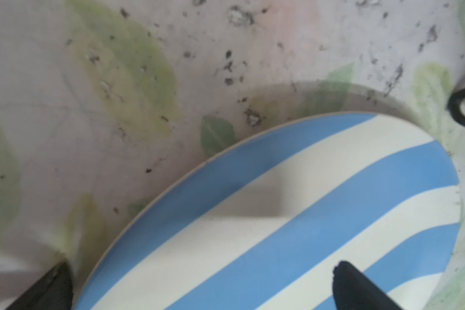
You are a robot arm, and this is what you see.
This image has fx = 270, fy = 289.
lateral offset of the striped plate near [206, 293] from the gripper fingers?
right: 2 millimetres

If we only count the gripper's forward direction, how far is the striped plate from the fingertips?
13 millimetres

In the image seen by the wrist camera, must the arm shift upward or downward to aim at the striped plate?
down

